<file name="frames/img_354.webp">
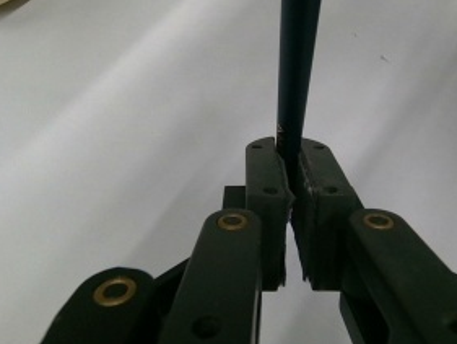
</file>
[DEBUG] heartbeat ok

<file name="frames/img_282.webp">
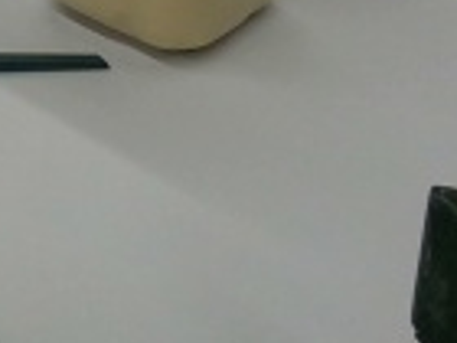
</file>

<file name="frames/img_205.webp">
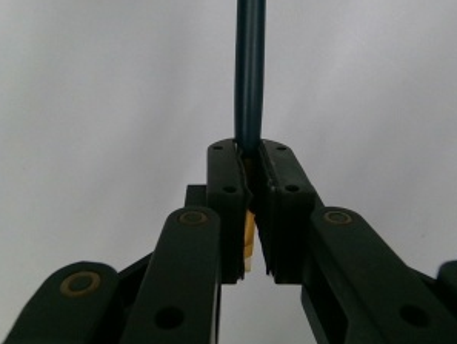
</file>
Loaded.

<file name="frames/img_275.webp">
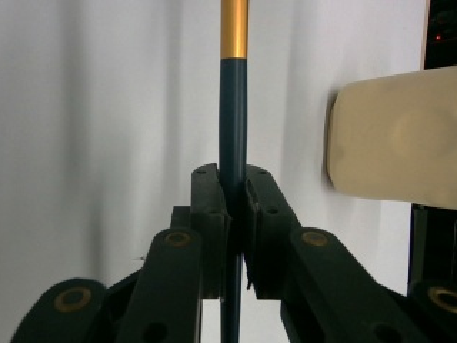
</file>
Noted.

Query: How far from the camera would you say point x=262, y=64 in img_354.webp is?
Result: 16.5 cm
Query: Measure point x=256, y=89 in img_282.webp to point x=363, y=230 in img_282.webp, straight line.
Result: 7.5 cm
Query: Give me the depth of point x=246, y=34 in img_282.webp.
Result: 30.2 cm
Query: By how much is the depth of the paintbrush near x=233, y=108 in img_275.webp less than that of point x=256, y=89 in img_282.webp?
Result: 18.6 cm
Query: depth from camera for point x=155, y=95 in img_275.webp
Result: 13.0 cm
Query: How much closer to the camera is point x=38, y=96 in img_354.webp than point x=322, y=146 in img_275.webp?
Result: 8.1 cm
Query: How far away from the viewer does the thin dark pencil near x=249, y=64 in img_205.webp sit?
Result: 8.3 cm
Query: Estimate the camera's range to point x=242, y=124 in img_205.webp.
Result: 9.0 cm
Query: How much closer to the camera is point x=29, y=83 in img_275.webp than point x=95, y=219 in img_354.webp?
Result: 4.4 cm
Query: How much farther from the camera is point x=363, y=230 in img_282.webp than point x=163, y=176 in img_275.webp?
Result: 9.0 cm
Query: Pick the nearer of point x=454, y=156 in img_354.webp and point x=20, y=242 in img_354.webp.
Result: Point x=20, y=242 in img_354.webp
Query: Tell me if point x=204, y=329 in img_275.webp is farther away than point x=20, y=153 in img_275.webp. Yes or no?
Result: Yes
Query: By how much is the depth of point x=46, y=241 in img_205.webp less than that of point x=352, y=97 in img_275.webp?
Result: 5.1 cm
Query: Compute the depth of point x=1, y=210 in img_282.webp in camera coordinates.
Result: 20.9 cm
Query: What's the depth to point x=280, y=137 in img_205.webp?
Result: 16.4 cm
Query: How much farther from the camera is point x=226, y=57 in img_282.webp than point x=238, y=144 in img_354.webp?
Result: 13.5 cm
